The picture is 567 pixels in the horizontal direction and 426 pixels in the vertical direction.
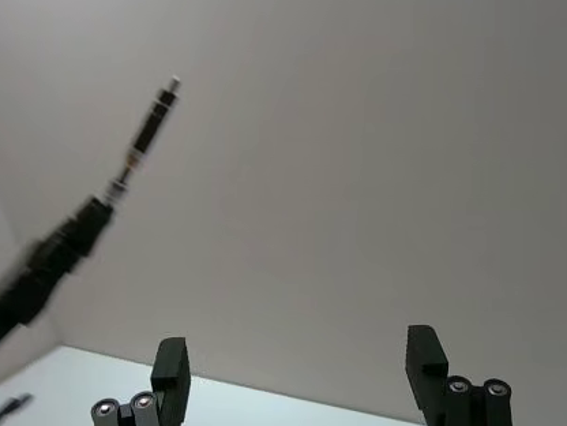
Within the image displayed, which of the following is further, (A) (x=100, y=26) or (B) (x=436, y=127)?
(A) (x=100, y=26)

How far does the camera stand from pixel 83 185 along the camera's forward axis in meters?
0.782

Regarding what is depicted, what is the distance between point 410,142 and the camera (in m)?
0.434

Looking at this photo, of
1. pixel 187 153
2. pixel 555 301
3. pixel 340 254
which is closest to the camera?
pixel 555 301

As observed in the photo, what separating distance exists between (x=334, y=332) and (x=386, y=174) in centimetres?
20.4

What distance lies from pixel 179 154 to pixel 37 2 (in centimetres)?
28.7

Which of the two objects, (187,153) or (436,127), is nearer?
(436,127)

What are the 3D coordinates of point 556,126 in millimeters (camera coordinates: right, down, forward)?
(187, -59, 362)

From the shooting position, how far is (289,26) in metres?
0.459

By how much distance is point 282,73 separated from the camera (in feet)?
1.586

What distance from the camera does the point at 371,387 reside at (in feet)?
1.899

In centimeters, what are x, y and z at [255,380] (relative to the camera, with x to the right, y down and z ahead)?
(-3.6, 21.6, 70.4)

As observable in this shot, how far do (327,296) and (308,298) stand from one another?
0.087 ft

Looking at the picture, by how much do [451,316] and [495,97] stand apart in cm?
20.0

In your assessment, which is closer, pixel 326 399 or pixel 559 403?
pixel 559 403

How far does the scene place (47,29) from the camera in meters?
0.686

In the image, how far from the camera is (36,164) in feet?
2.777

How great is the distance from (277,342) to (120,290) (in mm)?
309

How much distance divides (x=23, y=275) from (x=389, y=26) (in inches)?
12.26

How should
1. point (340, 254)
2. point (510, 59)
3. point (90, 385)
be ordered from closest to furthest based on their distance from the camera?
point (510, 59)
point (340, 254)
point (90, 385)

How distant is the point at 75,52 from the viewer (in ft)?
2.193

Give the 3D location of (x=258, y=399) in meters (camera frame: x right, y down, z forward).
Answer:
(-0.031, 0.231, 0.678)

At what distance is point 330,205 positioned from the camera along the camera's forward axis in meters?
0.513
